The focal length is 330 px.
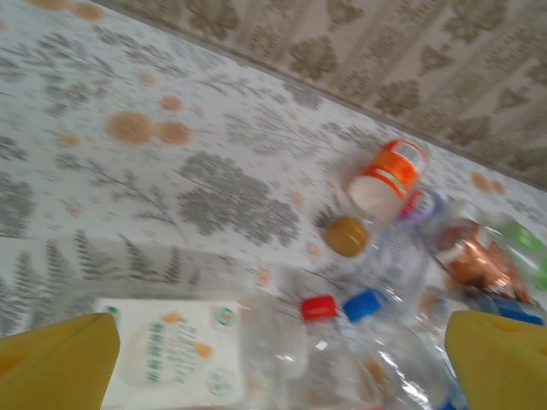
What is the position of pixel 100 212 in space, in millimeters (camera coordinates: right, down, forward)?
(-143, 5, 270)

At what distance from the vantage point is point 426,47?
1.380 ft

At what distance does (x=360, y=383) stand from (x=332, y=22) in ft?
1.28

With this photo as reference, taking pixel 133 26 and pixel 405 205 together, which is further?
pixel 133 26

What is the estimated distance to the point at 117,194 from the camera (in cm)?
28.2

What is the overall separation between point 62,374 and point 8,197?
0.24 meters

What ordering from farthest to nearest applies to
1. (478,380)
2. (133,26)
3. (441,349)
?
(133,26)
(441,349)
(478,380)

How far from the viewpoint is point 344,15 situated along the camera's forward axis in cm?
39.8

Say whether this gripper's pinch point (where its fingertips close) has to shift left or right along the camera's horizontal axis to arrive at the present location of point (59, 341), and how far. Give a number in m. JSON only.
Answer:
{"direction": "left", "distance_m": 0.050}

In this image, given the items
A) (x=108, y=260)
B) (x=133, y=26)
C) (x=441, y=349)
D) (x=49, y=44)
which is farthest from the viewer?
(x=133, y=26)

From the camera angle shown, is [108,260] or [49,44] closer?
[108,260]

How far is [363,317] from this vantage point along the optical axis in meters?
0.28

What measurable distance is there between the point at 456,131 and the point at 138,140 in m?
0.48

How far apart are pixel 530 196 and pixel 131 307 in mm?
633

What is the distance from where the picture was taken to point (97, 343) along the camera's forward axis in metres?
0.08

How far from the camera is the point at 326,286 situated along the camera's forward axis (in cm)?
32.1

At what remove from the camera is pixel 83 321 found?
3.28 inches

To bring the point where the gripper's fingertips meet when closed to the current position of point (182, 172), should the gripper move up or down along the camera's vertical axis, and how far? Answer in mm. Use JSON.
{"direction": "up", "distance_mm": 65}

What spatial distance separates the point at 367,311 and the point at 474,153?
0.44 meters

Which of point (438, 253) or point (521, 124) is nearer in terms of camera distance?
point (438, 253)

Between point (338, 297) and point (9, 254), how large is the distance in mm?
269

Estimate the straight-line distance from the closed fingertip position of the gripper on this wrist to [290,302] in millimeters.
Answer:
212

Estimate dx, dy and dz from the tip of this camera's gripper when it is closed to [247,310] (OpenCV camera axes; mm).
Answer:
(-22, 37, 133)

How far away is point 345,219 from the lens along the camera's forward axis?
1.048ft

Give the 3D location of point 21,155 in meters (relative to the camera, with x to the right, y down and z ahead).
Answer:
(-0.206, -0.041, 0.266)

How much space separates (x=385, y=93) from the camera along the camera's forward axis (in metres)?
0.49

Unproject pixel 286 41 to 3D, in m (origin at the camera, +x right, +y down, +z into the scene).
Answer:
(0.013, -0.214, 0.433)
